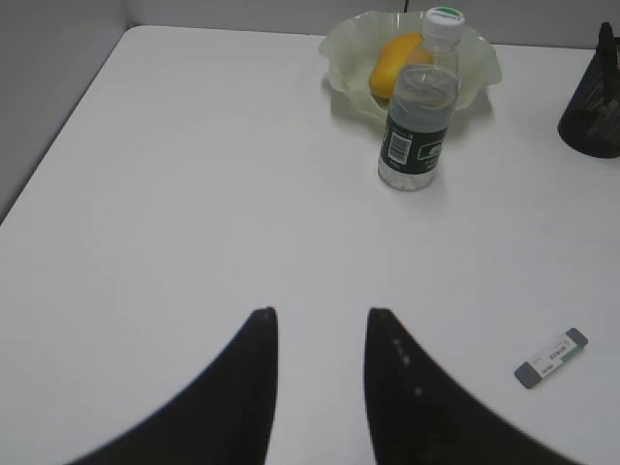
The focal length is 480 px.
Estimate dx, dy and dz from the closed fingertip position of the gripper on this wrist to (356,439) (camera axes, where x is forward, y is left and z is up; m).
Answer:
(0.209, -0.029, -0.119)

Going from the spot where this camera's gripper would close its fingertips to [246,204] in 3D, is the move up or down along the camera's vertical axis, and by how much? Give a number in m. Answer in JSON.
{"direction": "up", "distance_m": 0.045}

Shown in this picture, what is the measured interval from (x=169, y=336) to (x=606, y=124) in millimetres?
476

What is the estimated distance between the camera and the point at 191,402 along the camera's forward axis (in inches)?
3.03

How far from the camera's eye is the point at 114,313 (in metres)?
0.387

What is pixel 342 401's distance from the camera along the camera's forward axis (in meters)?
0.346

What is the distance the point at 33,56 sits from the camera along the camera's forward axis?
1.565 feet

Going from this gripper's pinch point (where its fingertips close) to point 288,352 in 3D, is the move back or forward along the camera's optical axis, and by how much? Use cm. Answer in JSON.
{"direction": "forward", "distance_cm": 24.9}

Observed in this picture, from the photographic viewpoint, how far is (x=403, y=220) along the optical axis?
461 millimetres

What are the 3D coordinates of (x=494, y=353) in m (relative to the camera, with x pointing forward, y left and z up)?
(0.374, -0.144, -0.108)

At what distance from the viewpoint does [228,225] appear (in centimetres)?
45.2

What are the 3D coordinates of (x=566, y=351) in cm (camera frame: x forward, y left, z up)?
(36.8, -19.6, -10.4)

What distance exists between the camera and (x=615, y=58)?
48.0cm

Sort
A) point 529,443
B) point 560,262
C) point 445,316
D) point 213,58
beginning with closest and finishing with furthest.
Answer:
point 529,443, point 445,316, point 560,262, point 213,58

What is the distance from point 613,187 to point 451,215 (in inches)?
7.12

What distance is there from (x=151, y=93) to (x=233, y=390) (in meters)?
0.565

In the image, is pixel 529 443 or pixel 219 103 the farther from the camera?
pixel 219 103

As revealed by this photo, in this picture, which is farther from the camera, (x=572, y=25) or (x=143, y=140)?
(x=572, y=25)

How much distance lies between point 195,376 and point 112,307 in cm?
9.5

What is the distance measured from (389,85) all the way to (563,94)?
0.235 m

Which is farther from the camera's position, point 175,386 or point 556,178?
point 556,178

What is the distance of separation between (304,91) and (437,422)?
1.835ft

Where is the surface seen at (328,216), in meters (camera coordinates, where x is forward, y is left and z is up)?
(0.463, -0.018, -0.002)

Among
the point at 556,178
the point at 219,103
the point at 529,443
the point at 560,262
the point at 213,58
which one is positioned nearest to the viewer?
the point at 529,443

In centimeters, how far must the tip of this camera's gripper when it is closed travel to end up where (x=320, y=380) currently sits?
25.2

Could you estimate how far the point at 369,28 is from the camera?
613 millimetres

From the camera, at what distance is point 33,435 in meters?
0.324
